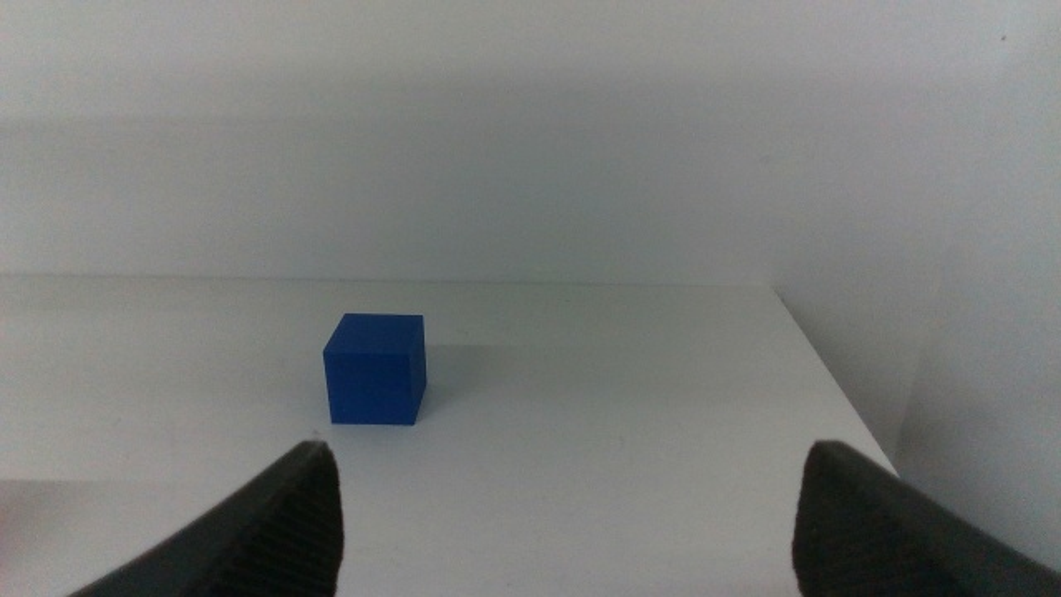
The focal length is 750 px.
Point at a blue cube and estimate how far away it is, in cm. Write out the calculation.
Location: (373, 368)
Endpoints: (375, 314), (375, 423)
Size in pixels = 423 − 314 = 109 px
Real size ≈ 6.9 cm
Distance = focal length × real size / size in pixels = 750 × 6.9 / 109 = 47.5 cm
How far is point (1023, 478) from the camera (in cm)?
53.8
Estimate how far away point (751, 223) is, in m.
0.632
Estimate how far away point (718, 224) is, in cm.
63.3
